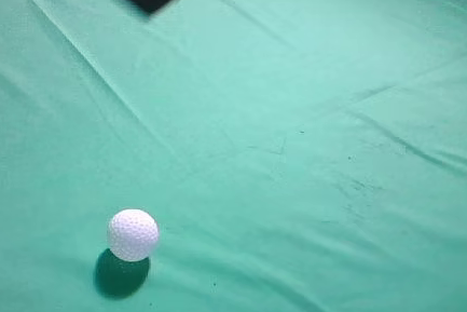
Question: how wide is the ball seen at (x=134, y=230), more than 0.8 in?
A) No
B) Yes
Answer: B

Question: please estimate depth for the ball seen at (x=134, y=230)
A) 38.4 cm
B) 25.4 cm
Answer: A

